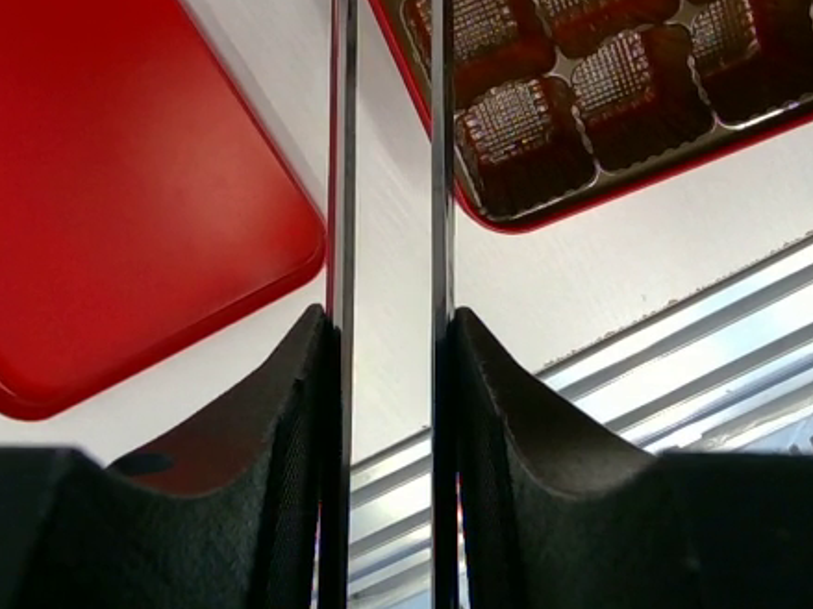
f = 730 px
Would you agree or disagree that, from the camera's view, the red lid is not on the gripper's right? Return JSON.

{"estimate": "agree"}

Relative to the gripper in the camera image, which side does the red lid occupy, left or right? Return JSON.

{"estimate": "left"}

